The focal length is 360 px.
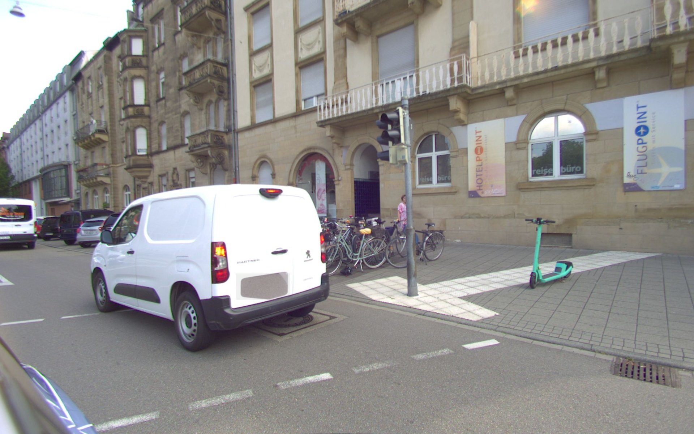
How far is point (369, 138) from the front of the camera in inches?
535

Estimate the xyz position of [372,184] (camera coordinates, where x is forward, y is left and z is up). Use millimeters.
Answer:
(15467, -1346, 1284)

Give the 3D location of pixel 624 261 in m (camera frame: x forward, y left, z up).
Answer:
(7.62, -5.97, -0.94)

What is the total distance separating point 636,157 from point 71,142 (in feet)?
169

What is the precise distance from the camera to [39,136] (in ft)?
175

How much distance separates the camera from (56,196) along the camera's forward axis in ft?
144

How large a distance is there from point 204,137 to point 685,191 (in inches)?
775

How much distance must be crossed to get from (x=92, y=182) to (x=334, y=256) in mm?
36640

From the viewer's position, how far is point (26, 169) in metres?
60.8

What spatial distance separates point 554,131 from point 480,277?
549 centimetres

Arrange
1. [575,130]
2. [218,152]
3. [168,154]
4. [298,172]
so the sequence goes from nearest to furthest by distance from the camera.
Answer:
[575,130], [298,172], [218,152], [168,154]

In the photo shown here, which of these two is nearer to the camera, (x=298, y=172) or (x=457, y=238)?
(x=457, y=238)

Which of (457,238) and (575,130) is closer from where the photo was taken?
(575,130)

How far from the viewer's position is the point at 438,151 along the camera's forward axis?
12.0m

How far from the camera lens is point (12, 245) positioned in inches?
734

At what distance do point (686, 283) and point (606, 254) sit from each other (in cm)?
264

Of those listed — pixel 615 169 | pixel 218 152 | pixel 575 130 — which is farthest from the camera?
pixel 218 152

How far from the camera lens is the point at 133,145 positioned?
26890mm

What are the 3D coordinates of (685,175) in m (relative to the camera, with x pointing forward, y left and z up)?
(7.98, -7.62, 0.87)

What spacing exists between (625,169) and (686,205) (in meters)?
1.36

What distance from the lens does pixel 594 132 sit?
9.08m

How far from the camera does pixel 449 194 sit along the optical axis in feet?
38.1

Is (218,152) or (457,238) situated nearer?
(457,238)
